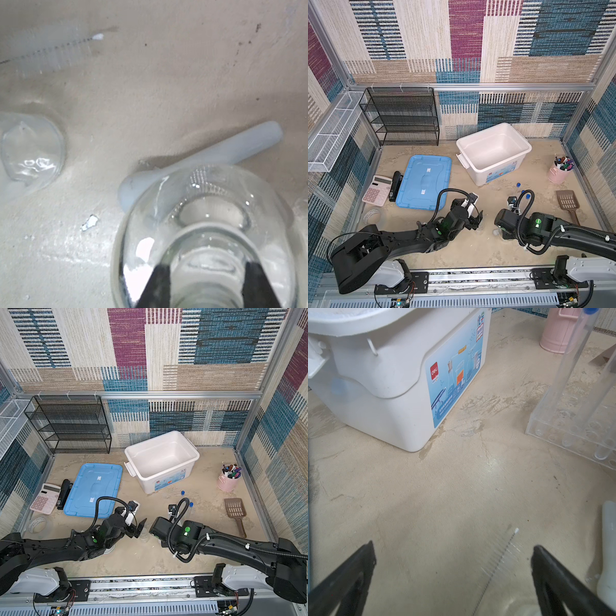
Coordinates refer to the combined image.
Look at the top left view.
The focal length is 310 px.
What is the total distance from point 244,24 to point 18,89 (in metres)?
0.145

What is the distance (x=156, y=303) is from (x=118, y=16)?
159 millimetres

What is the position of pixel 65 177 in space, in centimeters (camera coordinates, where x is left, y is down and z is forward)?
(5.2, 1.1, 21.1)

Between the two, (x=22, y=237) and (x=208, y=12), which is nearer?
(x=208, y=12)

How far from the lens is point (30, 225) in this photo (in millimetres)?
219

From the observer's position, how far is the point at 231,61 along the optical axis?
0.179 meters

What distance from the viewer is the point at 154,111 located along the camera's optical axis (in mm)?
193

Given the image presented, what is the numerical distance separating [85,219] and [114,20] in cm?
11.6

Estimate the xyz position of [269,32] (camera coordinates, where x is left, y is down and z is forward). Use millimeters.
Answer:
(-69, -67, 172)

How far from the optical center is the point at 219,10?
177mm

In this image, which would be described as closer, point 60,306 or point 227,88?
point 227,88

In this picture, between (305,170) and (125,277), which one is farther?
(305,170)

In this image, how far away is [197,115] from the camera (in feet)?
0.614

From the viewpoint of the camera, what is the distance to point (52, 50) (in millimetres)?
203

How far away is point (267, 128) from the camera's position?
0.170m

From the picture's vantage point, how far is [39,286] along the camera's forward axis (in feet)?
0.727

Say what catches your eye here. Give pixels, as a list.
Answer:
- glass flask (211, 214)

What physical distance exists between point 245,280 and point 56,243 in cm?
15.3
